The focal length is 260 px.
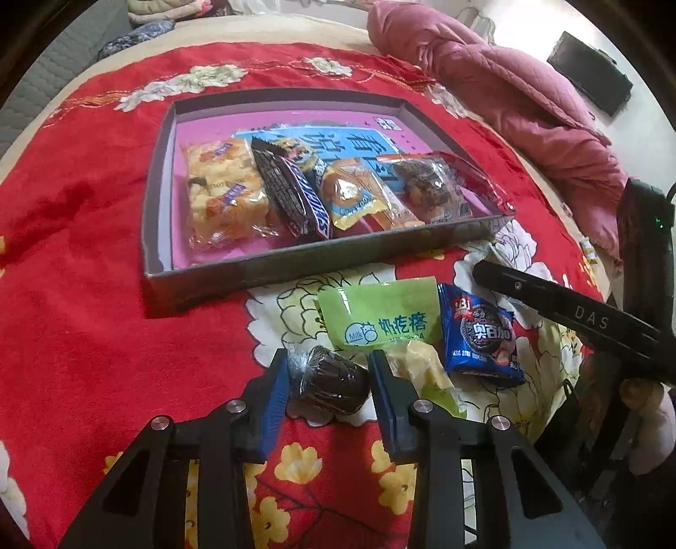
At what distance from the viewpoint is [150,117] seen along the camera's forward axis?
7.74 inches

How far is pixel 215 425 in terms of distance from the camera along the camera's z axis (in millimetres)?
63

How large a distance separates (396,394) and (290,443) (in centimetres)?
6.1

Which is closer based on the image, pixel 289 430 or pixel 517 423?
pixel 289 430

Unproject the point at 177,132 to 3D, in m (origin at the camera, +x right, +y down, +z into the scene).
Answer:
(-0.157, -0.158, 0.193)

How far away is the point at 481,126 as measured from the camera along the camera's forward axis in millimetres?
419

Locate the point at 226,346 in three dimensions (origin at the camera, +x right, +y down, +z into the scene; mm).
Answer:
(-54, 29, 122)

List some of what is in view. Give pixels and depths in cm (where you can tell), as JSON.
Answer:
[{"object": "small yellow wrapped snack", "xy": [423, 366], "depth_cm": 12.3}, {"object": "light green pouch", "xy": [381, 317], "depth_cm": 15.2}, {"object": "flat grey cardboard box", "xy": [261, 271], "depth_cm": 13.0}, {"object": "red flowery blanket", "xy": [75, 322]}, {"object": "blue cookie pack", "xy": [478, 337], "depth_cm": 14.2}]

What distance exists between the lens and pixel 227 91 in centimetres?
20.4

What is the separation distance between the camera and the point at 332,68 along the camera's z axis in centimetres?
35.6

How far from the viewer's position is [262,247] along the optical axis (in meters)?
0.15

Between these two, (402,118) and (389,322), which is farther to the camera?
(402,118)

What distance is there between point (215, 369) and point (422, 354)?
0.10m

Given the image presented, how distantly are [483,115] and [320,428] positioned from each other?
2.626ft

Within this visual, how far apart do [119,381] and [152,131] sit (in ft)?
0.80

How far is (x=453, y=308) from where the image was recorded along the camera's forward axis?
156 millimetres

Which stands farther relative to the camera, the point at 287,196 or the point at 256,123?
the point at 256,123

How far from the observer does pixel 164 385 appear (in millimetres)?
101
